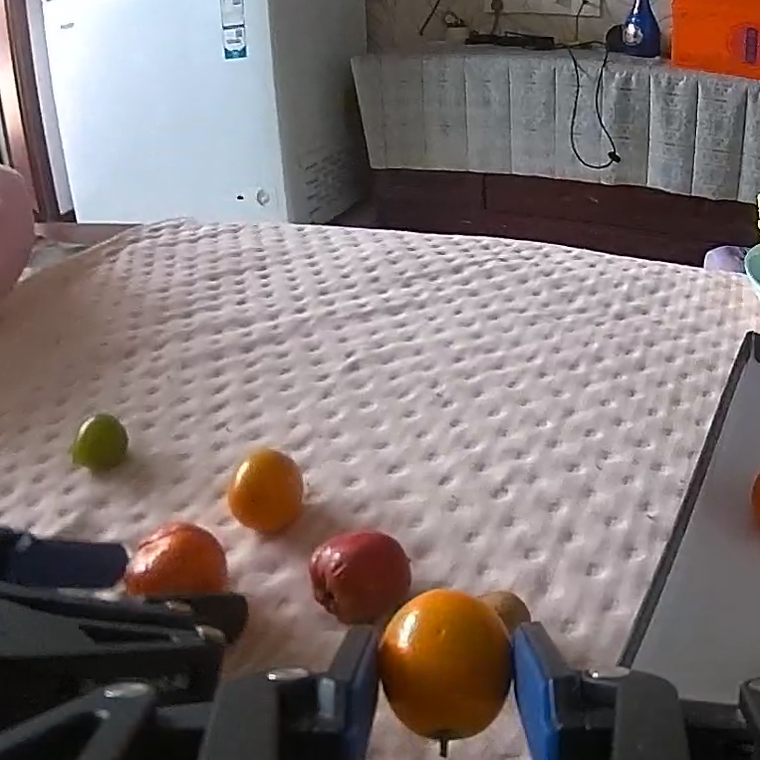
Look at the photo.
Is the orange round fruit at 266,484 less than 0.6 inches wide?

No.

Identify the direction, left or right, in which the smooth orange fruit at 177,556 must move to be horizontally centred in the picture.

right

